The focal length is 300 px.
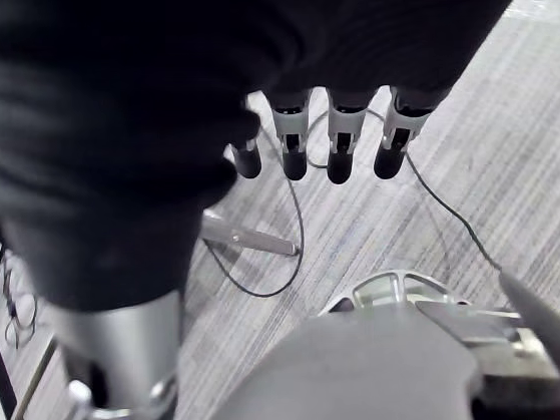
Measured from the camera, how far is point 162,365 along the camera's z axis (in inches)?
3.12

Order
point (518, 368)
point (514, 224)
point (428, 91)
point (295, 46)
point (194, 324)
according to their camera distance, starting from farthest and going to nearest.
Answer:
1. point (194, 324)
2. point (514, 224)
3. point (518, 368)
4. point (428, 91)
5. point (295, 46)

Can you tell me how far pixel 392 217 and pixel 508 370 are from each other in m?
0.481

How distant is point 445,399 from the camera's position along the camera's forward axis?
0.143m

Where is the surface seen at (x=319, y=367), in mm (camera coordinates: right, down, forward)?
(23, 91, 170)

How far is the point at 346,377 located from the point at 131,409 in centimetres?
11.8

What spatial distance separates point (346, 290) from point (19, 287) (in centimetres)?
117.3

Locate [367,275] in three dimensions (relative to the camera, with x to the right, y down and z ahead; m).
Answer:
(0.180, 0.135, 0.615)

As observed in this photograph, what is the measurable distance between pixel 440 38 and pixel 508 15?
0.785 metres

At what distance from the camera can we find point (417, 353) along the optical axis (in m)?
0.178

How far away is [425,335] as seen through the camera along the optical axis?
200mm

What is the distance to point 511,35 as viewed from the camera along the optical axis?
61.1cm

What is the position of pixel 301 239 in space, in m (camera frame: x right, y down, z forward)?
(0.050, 0.069, 0.708)

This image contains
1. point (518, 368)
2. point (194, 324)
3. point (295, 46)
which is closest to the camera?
point (295, 46)

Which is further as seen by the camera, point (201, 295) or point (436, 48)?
point (201, 295)

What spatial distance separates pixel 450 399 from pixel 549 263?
1.611 ft

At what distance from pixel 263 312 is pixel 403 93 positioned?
2.156 ft

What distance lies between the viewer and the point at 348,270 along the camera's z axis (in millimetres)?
636

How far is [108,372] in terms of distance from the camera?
0.238 feet

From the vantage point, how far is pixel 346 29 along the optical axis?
0.070 m

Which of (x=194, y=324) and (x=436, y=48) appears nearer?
(x=436, y=48)

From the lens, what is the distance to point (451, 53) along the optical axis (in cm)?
7.9

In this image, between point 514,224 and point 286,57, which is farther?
point 514,224
